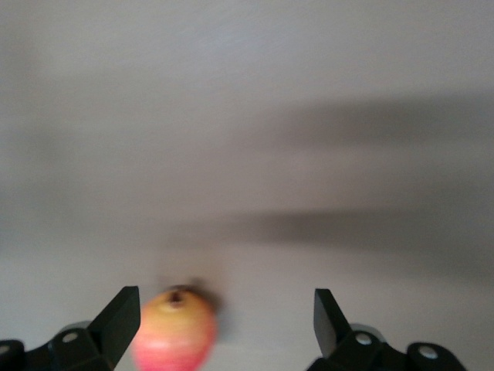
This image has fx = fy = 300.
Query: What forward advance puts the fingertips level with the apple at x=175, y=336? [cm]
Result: Roughly 9.4cm ahead of the tips.
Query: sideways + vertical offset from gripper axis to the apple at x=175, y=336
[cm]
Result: Move the gripper 5.4cm to the left and 8.6cm down.
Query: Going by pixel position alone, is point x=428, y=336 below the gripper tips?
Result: Yes.
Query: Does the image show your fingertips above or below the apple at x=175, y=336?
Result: The fingertips appear above the apple at x=175, y=336 in the image.
